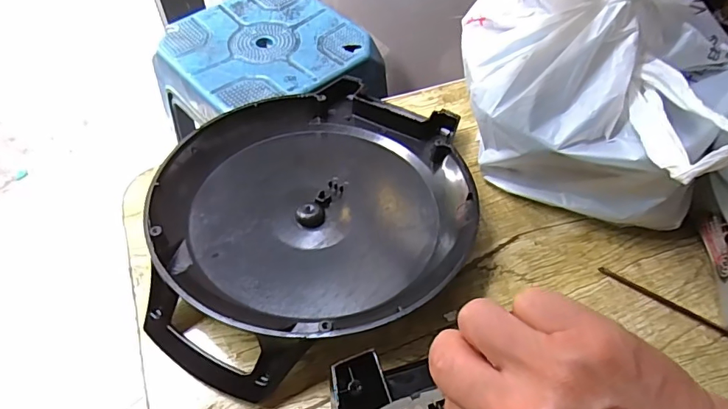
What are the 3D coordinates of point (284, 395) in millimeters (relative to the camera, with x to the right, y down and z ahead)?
(-67, 161, 404)

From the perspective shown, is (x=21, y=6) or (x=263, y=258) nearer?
(x=263, y=258)

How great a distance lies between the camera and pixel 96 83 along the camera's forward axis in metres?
1.438

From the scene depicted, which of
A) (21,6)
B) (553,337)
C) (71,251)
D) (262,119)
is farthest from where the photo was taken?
(21,6)

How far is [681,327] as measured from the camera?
1.454ft

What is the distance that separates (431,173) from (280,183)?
0.549ft

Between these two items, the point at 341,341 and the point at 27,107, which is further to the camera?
the point at 27,107

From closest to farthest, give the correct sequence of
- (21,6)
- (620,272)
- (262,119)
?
1. (620,272)
2. (262,119)
3. (21,6)

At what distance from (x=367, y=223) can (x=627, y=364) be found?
1.035 feet

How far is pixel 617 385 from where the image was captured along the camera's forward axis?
195 millimetres

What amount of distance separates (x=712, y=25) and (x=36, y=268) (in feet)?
3.976

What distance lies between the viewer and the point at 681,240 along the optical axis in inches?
19.80

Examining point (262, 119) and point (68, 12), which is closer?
point (262, 119)

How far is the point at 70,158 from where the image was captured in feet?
4.037

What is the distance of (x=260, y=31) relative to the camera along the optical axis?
0.725m

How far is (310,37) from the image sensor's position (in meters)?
0.714

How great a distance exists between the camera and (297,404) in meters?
0.399

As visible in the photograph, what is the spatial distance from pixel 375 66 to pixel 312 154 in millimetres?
204

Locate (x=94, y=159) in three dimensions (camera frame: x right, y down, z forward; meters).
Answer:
(-0.692, -0.116, 1.224)

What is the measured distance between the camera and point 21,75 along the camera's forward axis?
146.1cm

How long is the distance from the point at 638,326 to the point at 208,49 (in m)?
0.628

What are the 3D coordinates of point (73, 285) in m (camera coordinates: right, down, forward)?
(-0.606, 0.168, 0.989)

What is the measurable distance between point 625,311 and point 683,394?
281 mm
